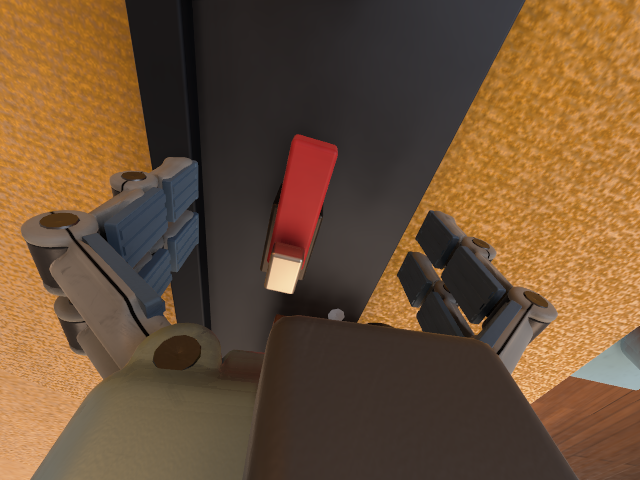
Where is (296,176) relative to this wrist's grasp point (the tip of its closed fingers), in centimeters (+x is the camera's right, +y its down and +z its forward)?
(-0.6, -2.0, -3.2)

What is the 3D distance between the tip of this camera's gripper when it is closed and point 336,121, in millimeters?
63

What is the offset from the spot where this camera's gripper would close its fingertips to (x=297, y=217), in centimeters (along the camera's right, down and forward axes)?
(-0.6, -0.3, -2.1)

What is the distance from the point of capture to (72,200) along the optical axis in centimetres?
23.4

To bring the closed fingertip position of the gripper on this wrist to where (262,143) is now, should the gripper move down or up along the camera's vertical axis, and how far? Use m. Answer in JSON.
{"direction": "up", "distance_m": 0.051}

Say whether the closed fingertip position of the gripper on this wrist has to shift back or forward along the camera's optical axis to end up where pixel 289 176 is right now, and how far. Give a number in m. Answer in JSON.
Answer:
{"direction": "back", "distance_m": 0.032}

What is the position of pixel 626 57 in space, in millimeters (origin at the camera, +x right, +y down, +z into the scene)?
(193, -115, 169)

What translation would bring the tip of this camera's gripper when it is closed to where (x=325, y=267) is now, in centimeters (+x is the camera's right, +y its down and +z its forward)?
(0.9, 3.0, 6.6)

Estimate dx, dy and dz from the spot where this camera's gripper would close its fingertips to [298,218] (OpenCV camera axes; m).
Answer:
(-0.006, -0.002, -0.021)

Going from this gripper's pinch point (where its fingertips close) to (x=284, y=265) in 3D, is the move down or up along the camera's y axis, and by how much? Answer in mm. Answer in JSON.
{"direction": "down", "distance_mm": 20}

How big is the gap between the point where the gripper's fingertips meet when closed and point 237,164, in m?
0.07

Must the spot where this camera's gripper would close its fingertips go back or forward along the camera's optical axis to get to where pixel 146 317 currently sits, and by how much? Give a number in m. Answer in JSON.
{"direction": "back", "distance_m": 0.090}

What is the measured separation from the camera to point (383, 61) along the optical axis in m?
0.14

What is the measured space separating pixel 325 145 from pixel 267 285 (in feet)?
0.24

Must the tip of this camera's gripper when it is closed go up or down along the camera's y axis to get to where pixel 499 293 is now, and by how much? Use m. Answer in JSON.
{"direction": "down", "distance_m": 0.027}

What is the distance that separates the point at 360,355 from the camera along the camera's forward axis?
3.1 cm

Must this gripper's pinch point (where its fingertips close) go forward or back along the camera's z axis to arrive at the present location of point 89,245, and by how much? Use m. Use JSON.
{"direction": "back", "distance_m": 0.082}

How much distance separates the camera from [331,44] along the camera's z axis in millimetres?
137

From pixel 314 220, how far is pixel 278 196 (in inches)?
1.27
